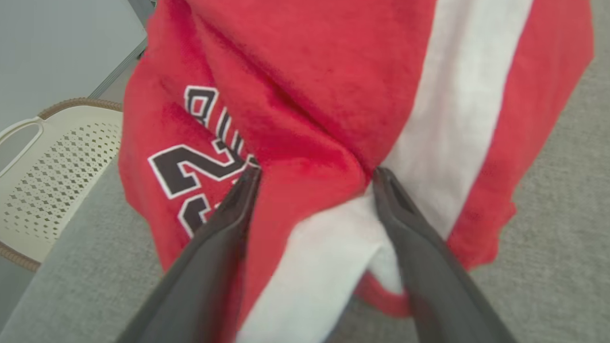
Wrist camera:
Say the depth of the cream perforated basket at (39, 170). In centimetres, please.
44.2 cm

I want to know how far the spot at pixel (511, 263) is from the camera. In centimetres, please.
9.3 cm

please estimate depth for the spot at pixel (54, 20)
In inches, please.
17.3 in

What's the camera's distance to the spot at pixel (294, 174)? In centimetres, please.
9.4 cm

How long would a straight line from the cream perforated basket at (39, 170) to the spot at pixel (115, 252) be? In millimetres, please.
478 mm

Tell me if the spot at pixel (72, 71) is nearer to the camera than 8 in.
no

